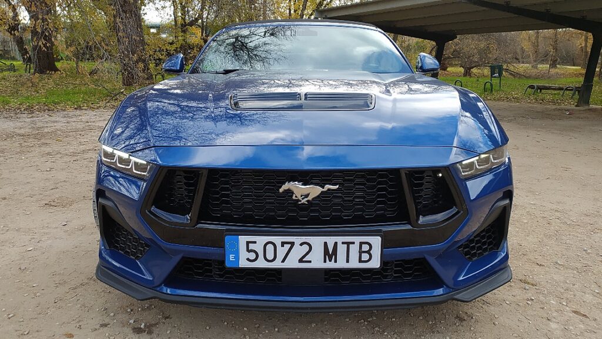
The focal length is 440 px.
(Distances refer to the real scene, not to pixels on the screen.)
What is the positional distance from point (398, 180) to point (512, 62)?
3567 centimetres

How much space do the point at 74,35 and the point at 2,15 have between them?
4.09 feet

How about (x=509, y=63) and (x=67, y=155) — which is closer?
(x=67, y=155)

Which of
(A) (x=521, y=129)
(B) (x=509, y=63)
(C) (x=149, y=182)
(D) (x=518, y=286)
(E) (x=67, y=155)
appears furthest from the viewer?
(B) (x=509, y=63)

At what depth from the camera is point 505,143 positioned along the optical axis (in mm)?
1817

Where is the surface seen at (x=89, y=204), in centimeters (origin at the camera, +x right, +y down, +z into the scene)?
(-169, 28, 347)

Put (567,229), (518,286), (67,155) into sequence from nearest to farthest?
(518,286)
(567,229)
(67,155)

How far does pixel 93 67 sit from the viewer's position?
893 cm

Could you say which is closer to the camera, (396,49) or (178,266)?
(178,266)

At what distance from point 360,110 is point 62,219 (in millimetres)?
2461

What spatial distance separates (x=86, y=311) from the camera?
2.02 meters

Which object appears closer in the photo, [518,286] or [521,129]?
[518,286]

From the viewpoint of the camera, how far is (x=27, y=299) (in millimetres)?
2111

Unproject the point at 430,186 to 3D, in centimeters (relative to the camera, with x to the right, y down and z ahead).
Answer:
(48, 6, 161)

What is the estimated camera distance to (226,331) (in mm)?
1876

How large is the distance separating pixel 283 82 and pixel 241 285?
1061 mm

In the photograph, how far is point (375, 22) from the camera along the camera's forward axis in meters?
14.7

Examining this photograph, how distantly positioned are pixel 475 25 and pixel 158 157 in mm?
13877

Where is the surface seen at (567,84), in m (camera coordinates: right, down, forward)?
(12.19, -3.89, 20.02)

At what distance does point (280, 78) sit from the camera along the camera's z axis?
2.33m

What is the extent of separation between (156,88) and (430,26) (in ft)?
45.2

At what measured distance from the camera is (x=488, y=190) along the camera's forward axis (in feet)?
5.45

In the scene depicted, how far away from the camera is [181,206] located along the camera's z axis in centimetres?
162
